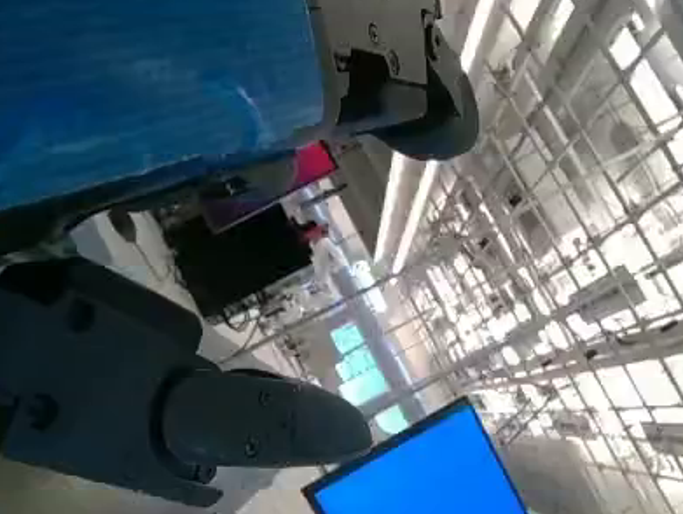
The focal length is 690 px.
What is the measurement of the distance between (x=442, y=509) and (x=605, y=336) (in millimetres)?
3935

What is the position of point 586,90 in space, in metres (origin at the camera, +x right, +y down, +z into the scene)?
(1.383, -0.935, 3.974)

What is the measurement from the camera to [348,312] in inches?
197.02

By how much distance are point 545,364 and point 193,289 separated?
453.4cm

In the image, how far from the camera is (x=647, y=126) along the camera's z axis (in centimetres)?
353.3

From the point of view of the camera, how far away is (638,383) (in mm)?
4706

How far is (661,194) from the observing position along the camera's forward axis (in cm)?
361.6

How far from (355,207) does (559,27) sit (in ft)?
6.137

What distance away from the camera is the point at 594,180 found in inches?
167.60

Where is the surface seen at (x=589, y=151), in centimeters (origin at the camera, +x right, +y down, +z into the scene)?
(147.3, -62.1, 414.2)

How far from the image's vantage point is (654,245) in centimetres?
390.6

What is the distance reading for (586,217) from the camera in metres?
4.439

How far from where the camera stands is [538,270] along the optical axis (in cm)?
521.2

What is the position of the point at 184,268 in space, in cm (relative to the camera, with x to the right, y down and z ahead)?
(-35.1, 2.7, 153.5)

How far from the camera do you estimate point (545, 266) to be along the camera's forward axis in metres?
5.278

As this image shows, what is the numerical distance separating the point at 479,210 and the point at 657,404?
203.7 cm

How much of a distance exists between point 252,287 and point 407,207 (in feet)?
12.248
